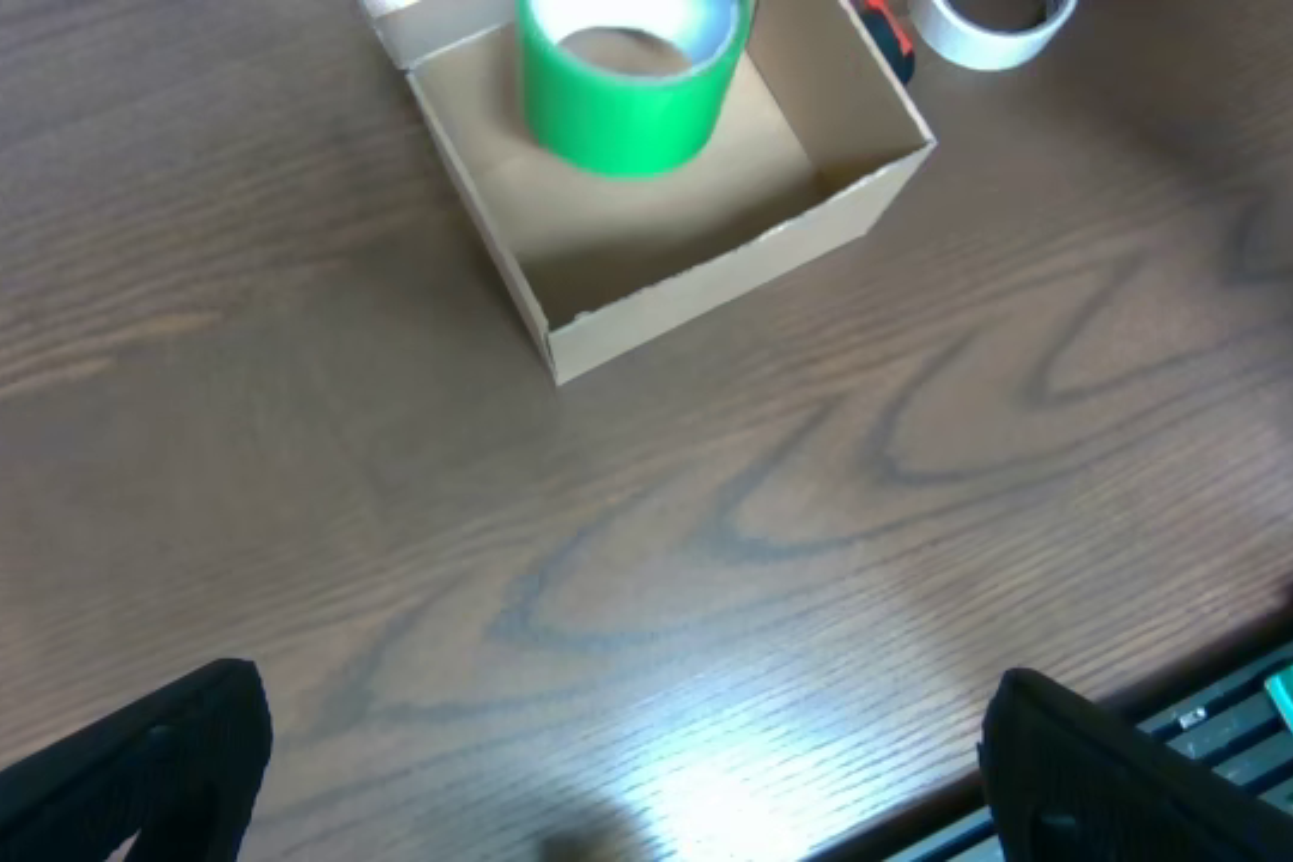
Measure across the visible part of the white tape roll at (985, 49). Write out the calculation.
Physical size ≈ 7.0 cm
Edge pixels: (920, 35), (1052, 35)
Size in the image = 1052 − 920 = 132 px
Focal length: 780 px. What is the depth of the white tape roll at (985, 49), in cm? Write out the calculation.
Depth = focal length × physical size / size in the image = 780 × 7.0 / 132 = 41.4 cm
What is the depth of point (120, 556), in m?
0.397
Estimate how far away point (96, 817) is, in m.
0.067
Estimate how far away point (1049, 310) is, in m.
0.428
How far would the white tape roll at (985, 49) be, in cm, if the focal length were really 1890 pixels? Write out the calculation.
Depth = focal length × physical size / size in the image = 1890 × 7.0 / 132 = 100.2 cm
